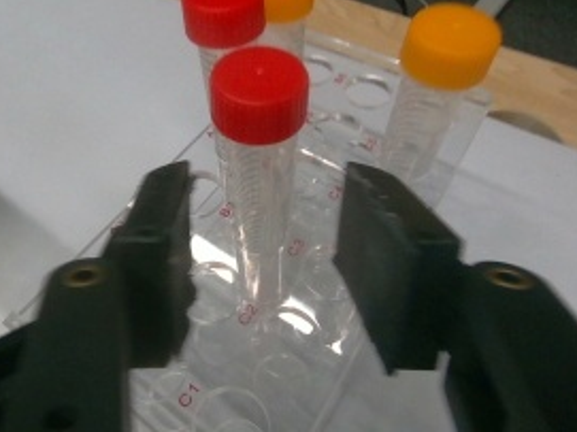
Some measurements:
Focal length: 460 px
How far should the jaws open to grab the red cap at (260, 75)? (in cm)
1.9 centimetres
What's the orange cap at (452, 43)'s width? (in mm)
19 millimetres
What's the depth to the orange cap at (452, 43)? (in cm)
10.6 centimetres
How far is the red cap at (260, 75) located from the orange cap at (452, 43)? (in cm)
4.8 centimetres
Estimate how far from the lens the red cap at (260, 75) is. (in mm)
94 millimetres
